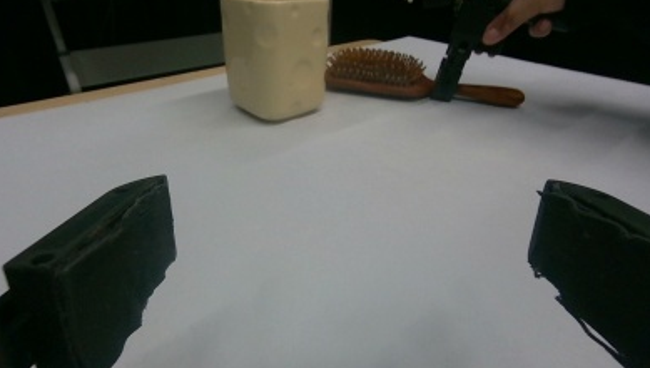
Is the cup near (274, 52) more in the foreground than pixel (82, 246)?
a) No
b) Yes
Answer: a)
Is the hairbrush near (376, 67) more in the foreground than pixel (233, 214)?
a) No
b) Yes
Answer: a)
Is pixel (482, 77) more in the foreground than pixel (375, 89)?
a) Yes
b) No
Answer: b)
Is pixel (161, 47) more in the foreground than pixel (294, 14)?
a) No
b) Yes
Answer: a)
